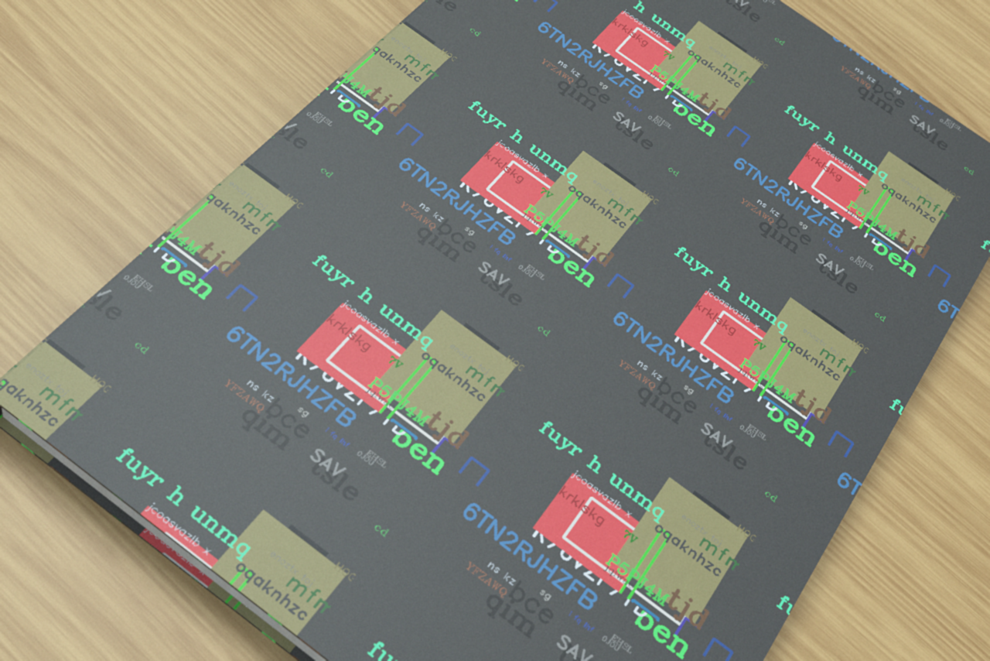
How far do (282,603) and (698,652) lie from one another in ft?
0.288

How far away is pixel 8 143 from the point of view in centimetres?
31.6

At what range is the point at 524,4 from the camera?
1.194ft

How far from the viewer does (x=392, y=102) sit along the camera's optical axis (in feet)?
1.100

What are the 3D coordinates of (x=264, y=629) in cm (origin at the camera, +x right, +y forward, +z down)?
(-4.7, 27.3, 6.1)

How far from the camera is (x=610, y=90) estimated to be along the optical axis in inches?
14.02

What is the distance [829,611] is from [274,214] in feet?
0.519

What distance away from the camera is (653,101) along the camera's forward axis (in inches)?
14.09

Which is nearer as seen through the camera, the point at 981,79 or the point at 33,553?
the point at 33,553

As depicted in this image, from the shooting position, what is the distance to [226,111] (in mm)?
337

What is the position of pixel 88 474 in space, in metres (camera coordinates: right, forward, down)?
(-0.082, 0.269, 0.029)

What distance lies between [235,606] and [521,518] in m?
0.063

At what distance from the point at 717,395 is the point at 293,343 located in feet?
0.329

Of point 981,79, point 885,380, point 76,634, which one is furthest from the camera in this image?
point 981,79

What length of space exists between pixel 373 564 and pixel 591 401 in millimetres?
66

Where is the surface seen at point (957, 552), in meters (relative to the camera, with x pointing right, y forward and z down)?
(0.113, 0.326, 0.054)

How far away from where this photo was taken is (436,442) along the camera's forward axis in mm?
291

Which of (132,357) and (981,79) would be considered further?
(981,79)

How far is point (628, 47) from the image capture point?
366 mm

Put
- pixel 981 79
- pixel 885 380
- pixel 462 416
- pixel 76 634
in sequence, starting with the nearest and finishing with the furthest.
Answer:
pixel 76 634 → pixel 462 416 → pixel 885 380 → pixel 981 79

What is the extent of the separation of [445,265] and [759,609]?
106 mm

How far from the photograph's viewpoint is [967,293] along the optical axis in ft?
1.154

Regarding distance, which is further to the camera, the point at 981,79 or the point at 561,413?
the point at 981,79
